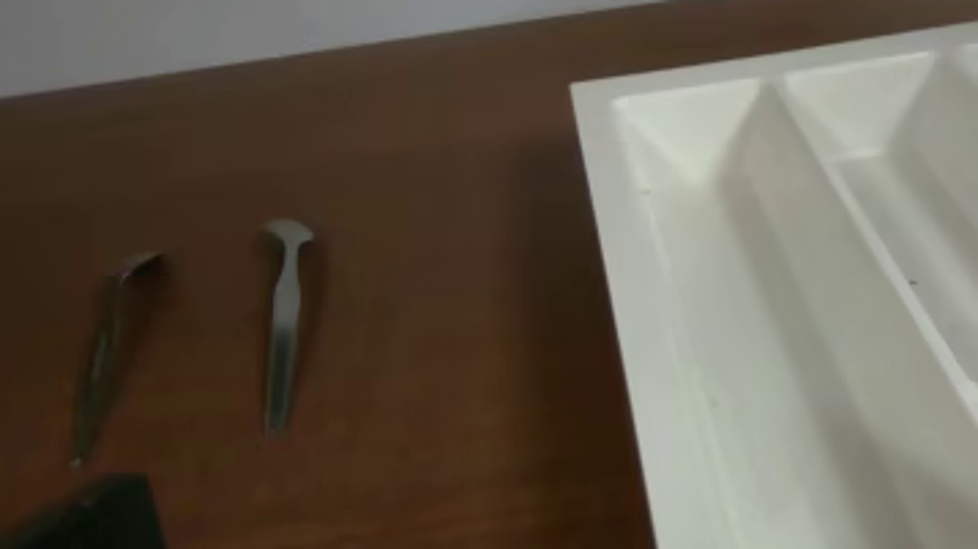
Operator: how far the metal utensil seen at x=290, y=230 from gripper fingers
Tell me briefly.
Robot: Distance is 36.2 cm.
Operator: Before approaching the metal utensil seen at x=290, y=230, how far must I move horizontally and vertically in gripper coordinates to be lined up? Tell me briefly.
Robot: Shift 14.4 cm to the left and 12.8 cm down.
